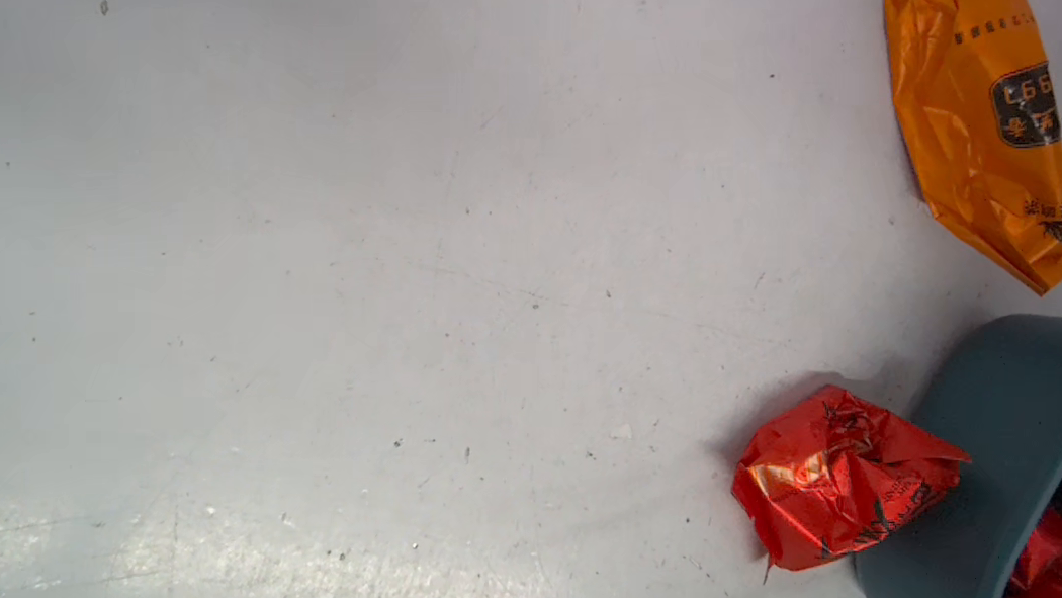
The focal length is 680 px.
Query: If the screen darkens row by row starting at the bottom, which of the orange sachet at (964, 41) or the red sachet at (843, 472) goes dark first?
Result: The red sachet
Query: If this photo were rotated 180 degrees, which would then sit nearer the top edge, the red sachet at (843, 472) or the orange sachet at (964, 41)?
Result: The red sachet
Query: Would the NumPy slice img[:, :img.shape[1] // 2] include the red sachet at (843, 472)?
Result: No
